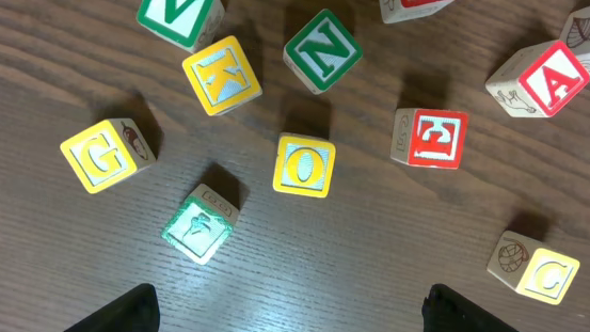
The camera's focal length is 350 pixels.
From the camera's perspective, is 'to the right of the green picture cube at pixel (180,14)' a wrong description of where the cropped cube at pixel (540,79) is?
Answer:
no
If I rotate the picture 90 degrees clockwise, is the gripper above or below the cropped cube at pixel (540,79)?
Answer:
above
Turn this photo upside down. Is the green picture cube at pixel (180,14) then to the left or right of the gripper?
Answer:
right
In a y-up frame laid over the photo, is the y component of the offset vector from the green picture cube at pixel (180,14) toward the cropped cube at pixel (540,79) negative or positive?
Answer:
negative
